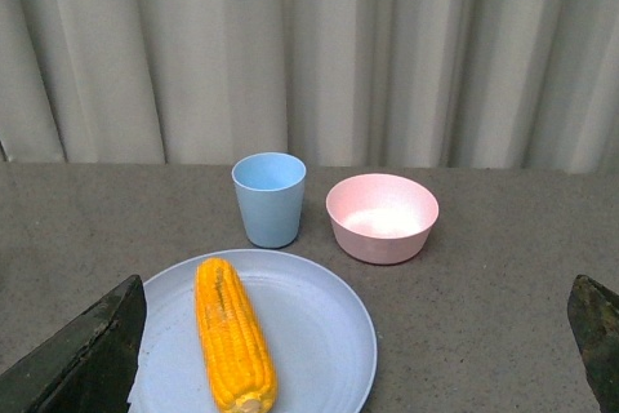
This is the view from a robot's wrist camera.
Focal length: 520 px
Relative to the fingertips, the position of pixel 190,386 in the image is lower.
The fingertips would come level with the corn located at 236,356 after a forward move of 17.8 cm.
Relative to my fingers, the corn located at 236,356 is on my left.
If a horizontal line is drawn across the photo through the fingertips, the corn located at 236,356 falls below it.
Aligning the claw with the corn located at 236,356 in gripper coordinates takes 5.8 cm left and 23.1 cm down.
